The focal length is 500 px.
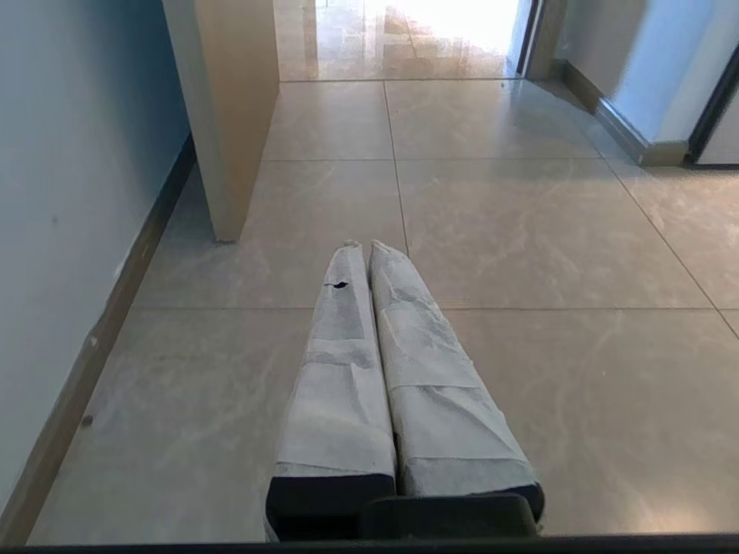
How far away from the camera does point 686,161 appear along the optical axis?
4.897 feet

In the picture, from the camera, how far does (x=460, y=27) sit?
8.099ft

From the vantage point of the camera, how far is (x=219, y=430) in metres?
0.809

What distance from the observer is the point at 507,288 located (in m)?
1.101

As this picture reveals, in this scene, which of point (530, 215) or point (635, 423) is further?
point (530, 215)

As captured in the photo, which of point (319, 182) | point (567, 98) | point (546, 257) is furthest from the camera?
point (567, 98)

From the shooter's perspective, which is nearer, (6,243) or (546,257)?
(6,243)

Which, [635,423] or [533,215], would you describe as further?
[533,215]

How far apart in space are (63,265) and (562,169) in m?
1.286

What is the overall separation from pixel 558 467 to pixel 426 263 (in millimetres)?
497

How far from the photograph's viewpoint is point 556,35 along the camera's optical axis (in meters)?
1.885

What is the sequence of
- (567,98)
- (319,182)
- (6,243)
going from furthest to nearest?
(567,98)
(319,182)
(6,243)

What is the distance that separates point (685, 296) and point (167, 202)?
1196 mm

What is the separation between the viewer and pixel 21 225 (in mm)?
669

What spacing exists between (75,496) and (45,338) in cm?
24.3

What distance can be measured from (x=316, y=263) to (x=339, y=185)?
33.7cm

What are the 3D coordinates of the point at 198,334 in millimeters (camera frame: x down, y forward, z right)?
(113, 963, -336)

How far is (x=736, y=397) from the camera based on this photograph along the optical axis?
2.998ft

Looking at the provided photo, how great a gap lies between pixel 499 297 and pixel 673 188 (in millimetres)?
696

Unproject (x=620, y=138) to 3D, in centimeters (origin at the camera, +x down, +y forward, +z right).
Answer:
(-41.7, 159.6, 75.4)

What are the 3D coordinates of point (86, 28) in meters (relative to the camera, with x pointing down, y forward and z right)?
(-0.442, 0.851, -0.502)

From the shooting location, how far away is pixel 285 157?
1.497 m

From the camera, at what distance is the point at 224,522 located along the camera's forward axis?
0.700 meters
